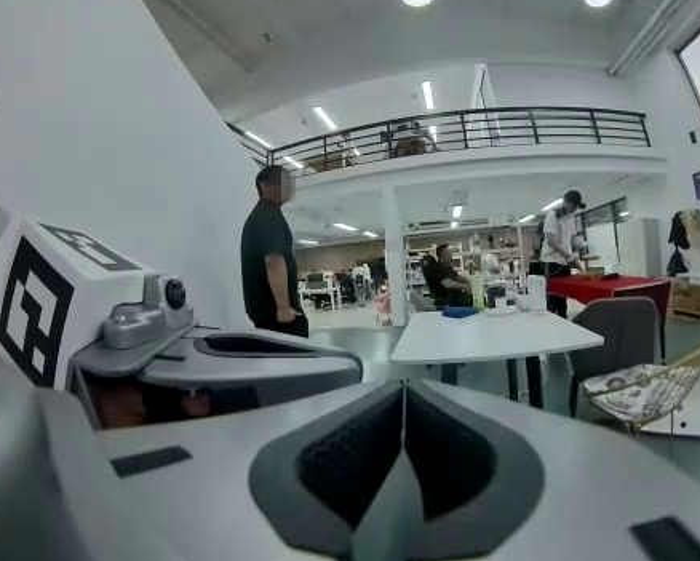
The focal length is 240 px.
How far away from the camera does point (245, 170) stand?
2.105 meters

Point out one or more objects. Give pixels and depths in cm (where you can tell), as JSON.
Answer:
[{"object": "grey chair", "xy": [627, 328]}, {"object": "wire chair", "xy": [657, 390]}, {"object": "white bench", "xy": [504, 331], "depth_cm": 76.9}]

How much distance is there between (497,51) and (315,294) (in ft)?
25.060

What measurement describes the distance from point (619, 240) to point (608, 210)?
1409 millimetres

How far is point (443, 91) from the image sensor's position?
4575 millimetres

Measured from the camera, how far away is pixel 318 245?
7892 millimetres

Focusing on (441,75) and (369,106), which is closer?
(441,75)

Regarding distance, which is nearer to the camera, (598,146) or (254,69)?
(598,146)

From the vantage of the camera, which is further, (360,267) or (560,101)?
(360,267)

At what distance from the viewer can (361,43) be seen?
132.07 inches

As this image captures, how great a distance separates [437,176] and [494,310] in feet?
9.723

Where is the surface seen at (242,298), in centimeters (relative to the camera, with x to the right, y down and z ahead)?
(-89.8, 15.0, 199.3)

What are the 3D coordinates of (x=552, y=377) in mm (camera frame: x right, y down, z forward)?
(1544, 821, 1419)

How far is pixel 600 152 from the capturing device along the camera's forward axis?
217.7cm

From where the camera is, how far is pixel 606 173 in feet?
7.708

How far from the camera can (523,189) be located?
369.1 cm

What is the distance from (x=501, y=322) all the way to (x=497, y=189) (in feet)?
13.594

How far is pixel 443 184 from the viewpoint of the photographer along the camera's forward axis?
3584 mm
